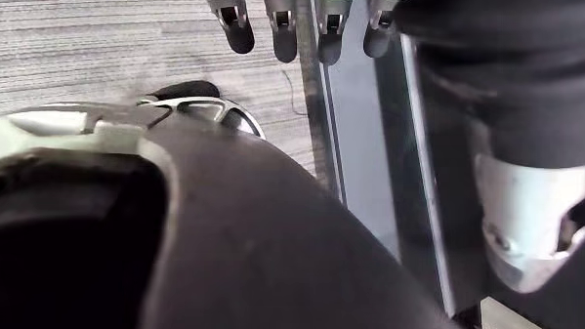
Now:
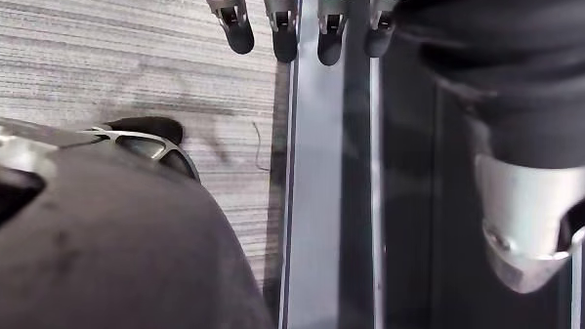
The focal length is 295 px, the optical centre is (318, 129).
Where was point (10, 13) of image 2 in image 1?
[31, 5]
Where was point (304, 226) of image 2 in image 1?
[352, 158]
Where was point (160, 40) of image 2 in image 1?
[176, 4]
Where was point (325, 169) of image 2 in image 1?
[363, 100]
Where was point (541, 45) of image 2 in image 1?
on the gripper
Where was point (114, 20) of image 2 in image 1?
out of view
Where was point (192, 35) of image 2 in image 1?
out of view
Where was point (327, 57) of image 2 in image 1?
on the gripper
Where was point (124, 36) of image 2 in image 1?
[141, 6]
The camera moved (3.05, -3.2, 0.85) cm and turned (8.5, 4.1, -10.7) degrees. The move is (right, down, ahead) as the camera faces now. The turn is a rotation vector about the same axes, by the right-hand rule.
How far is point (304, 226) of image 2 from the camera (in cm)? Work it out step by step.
Match in image 1: (352, 158)
Lens distortion: small
Without the rotation = (352, 158) rotated by (-8.5, -4.1, 10.7) degrees = (321, 207)
Disparity in y = 207 - 226 = -19 px
Pixels from centre = 207 - 129 = 78 px
Depth = (focal length * move down - pixels from centre * move ahead) / disparity = (295 * (-3.2) - 78 * 0.85) / (-19) = (-944 - 66.3) / (-19) = -1010.3 / (-19) = 53.2 cm
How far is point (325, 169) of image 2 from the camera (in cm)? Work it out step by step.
Match in image 1: (363, 100)
Lens distortion: small
Without the rotation = (363, 100) rotated by (-8.5, -4.1, 10.7) degrees = (342, 151)
Disparity in y = 151 - 169 = -18 px
Pixels from centre = 151 - 129 = 22 px
Depth = (focal length * move down - pixels from centre * move ahead) / disparity = (295 * (-3.2) - 22 * 0.85) / (-18) = (-944 - 18.7) / (-18) = -962.7 / (-18) = 53.5 cm
